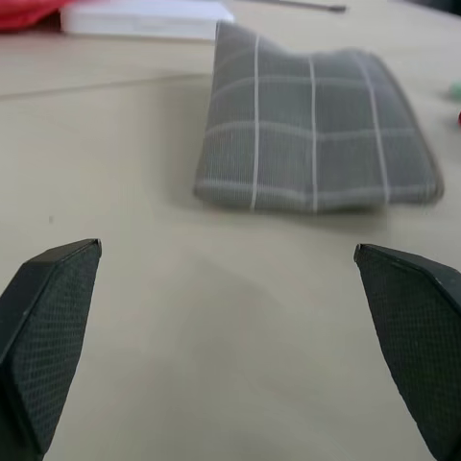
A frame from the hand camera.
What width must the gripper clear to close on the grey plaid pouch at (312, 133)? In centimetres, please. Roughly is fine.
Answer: roughly 11 cm
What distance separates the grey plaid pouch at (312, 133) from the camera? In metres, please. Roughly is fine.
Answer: roughly 0.20 m
